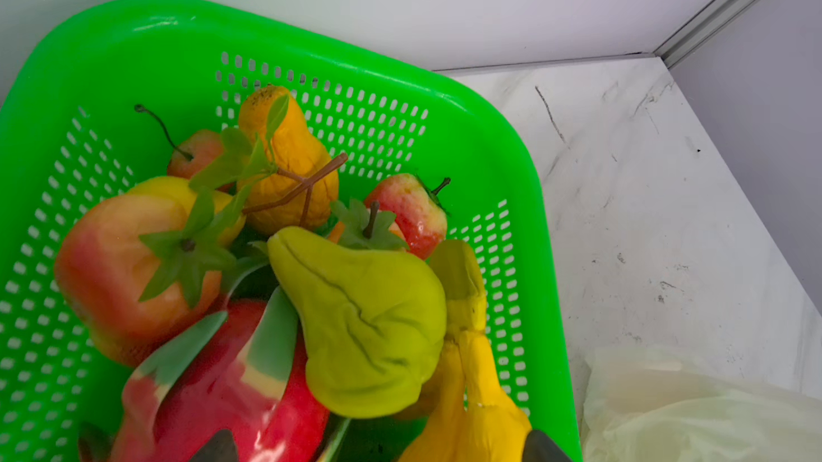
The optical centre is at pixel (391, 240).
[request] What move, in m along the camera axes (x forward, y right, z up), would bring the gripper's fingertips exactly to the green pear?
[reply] (0.047, -0.007, 0.020)
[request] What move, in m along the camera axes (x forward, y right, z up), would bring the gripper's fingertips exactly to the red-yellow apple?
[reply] (0.045, -0.097, 0.041)
